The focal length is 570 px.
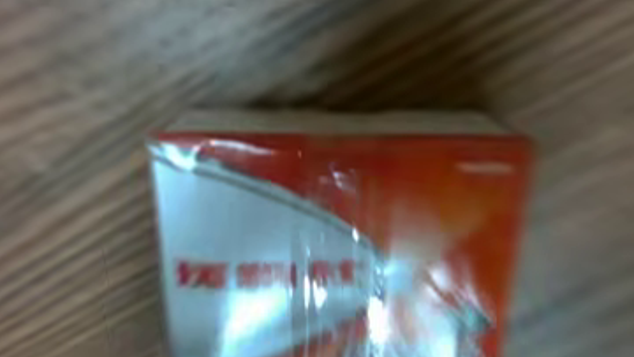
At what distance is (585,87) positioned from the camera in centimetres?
12.8

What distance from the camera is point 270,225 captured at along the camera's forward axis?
0.109 metres

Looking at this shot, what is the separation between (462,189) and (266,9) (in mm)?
57

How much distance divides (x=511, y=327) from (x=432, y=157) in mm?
71

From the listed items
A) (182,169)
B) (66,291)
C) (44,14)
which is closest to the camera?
(182,169)

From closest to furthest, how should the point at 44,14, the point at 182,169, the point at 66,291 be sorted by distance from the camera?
the point at 182,169 < the point at 44,14 < the point at 66,291

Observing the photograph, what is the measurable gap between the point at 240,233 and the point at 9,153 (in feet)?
0.221

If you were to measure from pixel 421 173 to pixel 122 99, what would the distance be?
0.071m

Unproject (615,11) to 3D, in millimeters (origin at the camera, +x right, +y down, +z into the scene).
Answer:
(64, -36, 123)

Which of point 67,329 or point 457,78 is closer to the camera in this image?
point 457,78

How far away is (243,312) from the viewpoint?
11.5 centimetres

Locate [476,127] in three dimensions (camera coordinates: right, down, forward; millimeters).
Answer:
(31, -10, 113)

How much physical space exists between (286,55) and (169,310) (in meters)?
0.060

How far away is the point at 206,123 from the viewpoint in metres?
0.114

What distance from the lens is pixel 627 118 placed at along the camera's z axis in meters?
0.130

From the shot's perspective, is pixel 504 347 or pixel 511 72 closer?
pixel 511 72

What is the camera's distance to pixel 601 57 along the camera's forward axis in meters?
0.126

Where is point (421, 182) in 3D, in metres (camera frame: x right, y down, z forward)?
(0.019, 0.001, 0.105)

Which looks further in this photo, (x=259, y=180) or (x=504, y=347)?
(x=504, y=347)

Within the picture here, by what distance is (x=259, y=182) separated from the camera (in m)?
0.106

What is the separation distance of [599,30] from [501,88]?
0.077 ft

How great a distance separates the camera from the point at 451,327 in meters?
0.116

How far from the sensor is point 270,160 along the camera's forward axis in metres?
0.105
